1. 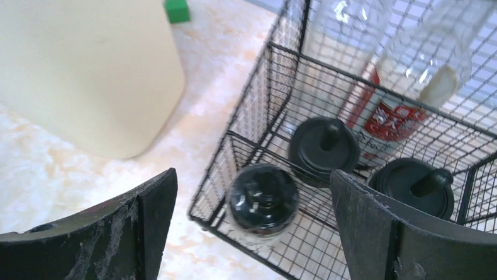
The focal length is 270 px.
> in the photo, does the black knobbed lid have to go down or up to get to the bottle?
up
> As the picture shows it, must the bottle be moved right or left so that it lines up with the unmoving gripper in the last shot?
left
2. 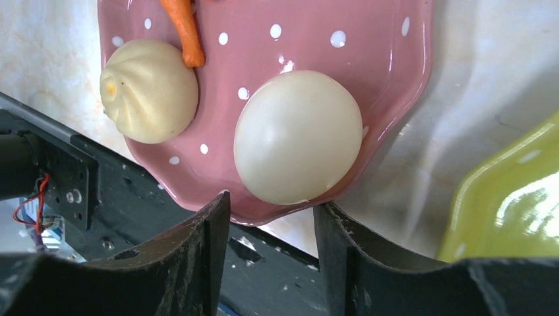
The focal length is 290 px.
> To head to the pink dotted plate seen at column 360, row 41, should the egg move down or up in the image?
up
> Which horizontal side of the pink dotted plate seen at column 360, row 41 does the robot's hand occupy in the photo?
left
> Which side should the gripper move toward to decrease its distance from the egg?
right
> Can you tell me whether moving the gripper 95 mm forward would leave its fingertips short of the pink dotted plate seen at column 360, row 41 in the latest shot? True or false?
false
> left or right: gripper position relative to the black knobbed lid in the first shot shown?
left
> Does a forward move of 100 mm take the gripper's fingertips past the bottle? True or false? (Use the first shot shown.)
true
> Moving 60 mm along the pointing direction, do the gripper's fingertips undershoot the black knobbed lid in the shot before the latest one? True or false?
false
